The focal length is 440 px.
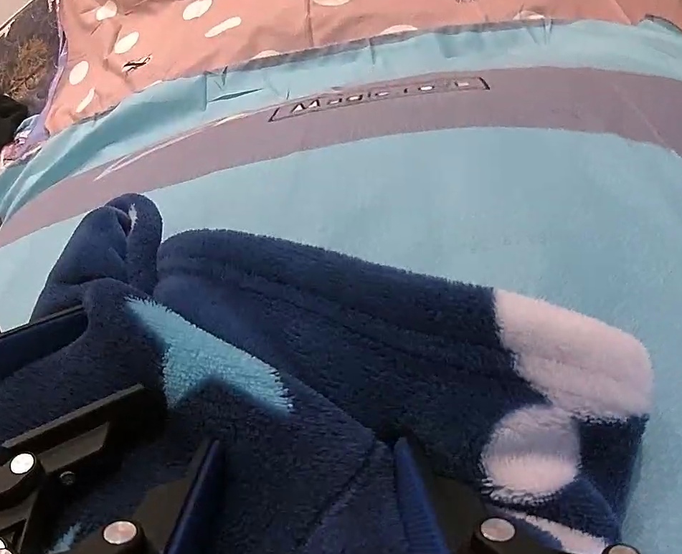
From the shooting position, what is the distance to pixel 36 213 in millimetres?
405

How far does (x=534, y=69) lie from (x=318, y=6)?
0.436 meters

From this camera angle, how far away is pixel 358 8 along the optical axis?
1.998 feet

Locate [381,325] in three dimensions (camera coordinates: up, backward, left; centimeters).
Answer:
(-1.4, -12.4, -1.2)

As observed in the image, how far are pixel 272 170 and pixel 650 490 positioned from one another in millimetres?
251

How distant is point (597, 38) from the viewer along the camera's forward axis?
1.393 ft

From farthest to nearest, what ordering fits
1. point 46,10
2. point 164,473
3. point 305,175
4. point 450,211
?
point 46,10 > point 305,175 > point 450,211 > point 164,473

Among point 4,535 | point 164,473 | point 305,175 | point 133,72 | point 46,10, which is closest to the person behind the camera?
point 4,535

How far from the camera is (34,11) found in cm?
92.6

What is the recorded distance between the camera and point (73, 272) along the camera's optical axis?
6.43 inches

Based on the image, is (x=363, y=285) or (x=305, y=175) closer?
(x=363, y=285)

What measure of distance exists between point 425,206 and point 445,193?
14 mm

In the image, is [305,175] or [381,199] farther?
[305,175]

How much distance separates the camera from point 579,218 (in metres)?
0.184

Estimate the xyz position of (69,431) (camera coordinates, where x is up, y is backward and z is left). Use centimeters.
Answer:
(-4.1, -10.0, 7.6)

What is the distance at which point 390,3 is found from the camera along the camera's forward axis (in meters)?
0.606

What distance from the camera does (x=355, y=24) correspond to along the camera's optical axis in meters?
0.593

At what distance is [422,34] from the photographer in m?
0.555

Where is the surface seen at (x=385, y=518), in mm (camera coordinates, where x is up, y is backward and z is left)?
(-55, -90, -11)

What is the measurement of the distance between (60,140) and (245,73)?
373mm

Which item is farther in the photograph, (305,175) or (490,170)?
(305,175)

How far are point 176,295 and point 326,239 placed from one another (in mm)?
80

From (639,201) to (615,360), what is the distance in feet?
0.445
